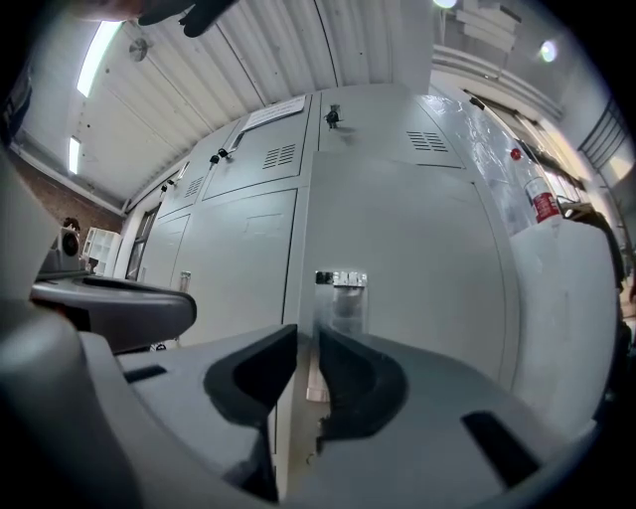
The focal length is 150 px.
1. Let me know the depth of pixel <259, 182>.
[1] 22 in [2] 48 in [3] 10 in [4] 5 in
3
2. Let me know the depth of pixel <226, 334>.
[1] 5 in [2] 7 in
2
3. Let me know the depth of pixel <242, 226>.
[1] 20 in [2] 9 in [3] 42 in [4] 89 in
2
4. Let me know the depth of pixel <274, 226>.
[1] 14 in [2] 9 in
2
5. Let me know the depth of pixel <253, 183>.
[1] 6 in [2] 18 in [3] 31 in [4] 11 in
4
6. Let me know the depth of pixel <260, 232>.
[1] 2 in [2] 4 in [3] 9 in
3
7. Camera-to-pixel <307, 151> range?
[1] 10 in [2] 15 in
1
